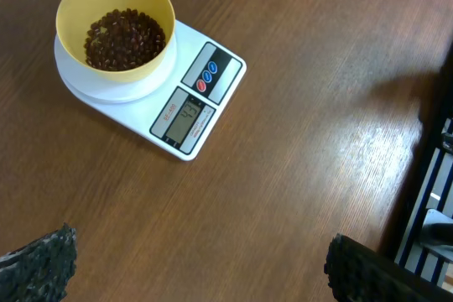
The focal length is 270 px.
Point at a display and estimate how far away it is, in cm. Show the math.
Pixel: (187, 116)
Endpoints: (173, 139), (194, 104)
Span in the image = √((194 - 173)² + (139 - 104)²) = 41 px
Actual span ≈ 5.0 cm
Distance = focal length · actual span / span in the image = 270 · 5.0 / 41 = 32.9 cm
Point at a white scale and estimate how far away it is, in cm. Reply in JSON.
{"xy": [169, 106], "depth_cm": 32.7}
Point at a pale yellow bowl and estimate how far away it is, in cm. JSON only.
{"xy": [80, 13], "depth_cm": 29.8}
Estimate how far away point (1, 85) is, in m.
0.341
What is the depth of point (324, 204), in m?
0.338
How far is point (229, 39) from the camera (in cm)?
37.7
